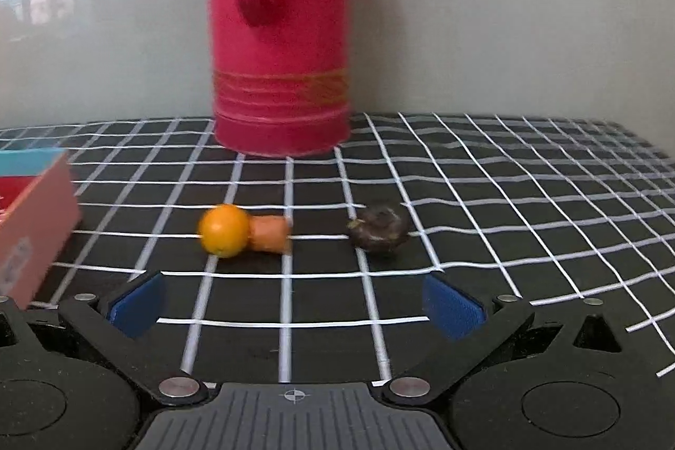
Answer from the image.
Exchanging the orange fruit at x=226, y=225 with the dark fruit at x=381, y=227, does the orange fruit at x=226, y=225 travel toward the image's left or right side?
right
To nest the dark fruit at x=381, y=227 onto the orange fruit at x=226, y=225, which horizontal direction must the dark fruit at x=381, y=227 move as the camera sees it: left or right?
left
